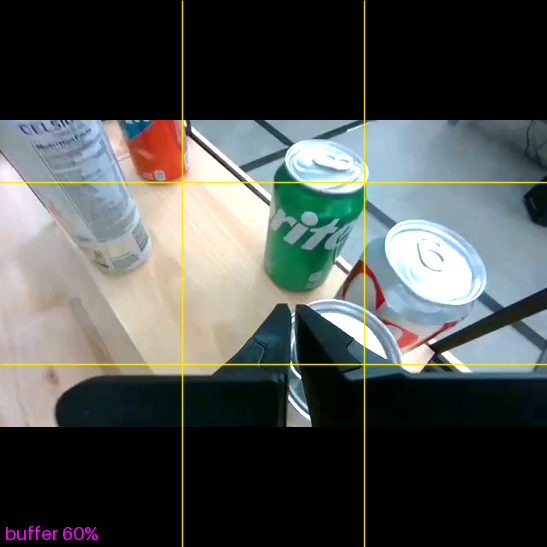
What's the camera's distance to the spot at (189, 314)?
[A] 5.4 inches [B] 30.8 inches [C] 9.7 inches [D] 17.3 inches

C

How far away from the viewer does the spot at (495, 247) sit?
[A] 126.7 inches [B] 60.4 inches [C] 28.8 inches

B

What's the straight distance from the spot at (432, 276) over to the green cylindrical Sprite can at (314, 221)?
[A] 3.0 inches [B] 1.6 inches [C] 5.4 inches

A

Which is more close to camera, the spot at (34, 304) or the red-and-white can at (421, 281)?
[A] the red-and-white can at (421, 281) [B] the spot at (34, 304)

A

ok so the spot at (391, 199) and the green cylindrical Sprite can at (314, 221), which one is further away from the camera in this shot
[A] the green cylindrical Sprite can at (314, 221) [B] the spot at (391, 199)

B

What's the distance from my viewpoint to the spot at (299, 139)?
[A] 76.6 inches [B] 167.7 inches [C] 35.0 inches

A

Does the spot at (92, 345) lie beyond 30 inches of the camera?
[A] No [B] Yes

A

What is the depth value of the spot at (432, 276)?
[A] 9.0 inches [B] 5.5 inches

B

